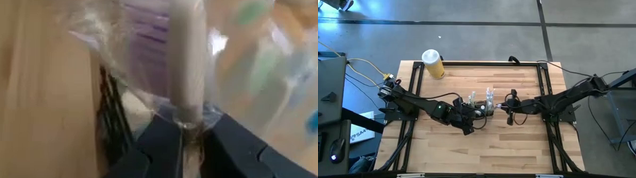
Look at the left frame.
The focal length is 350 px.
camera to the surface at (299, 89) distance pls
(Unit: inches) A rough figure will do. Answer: 6
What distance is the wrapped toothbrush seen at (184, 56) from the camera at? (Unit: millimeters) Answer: 91
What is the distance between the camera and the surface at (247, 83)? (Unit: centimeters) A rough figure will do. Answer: 16
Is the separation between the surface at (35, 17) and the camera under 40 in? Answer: yep
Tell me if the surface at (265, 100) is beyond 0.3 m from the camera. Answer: nope
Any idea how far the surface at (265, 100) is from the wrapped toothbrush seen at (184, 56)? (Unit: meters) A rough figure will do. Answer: 0.07
